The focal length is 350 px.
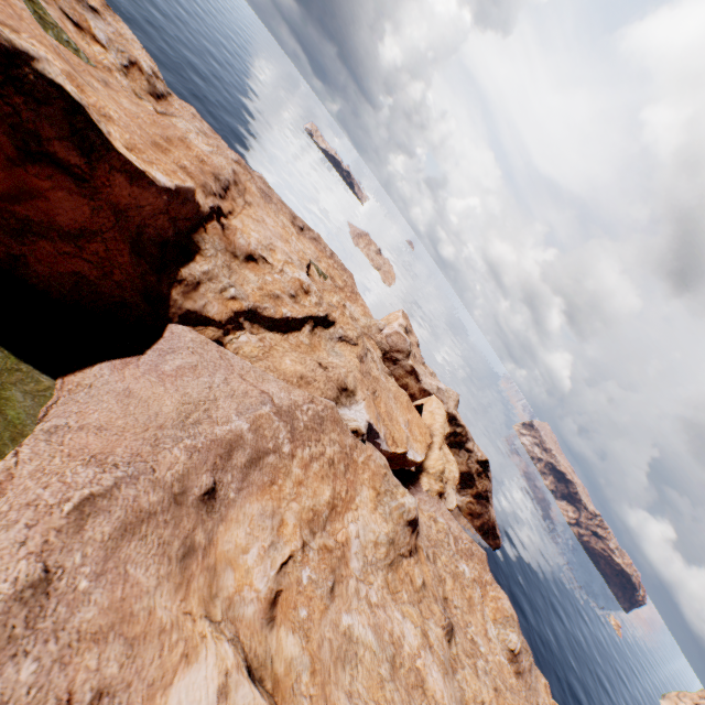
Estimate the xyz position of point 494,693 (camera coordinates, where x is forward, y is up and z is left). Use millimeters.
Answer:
(25797, -24950, -10359)

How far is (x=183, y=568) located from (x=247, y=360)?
17328 mm

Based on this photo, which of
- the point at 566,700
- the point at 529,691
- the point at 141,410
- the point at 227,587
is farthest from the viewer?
the point at 566,700

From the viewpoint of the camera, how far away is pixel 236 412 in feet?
67.8

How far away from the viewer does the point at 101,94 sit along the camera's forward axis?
78.3 ft

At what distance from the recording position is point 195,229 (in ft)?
95.5

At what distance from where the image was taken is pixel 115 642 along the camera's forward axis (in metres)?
11.1

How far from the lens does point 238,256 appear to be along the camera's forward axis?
113 feet

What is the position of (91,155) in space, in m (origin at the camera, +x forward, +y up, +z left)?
(16.06, 8.96, 11.87)

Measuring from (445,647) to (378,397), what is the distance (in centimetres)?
2656

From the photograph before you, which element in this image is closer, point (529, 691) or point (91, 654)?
point (91, 654)

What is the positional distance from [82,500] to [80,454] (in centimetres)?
245

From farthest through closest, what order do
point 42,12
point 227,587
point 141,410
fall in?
point 42,12 > point 141,410 > point 227,587

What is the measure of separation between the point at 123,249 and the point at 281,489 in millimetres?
16160

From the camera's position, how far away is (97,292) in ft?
64.6

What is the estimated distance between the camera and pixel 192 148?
3148 cm

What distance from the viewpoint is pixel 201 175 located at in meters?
29.6

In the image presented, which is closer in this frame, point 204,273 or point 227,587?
point 227,587

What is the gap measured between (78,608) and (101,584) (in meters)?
0.83

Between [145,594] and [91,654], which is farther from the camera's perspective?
[145,594]

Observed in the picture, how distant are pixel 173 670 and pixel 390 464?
3594 centimetres

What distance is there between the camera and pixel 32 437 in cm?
1377

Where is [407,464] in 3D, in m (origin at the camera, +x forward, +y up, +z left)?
(45.44, -14.41, -7.03)
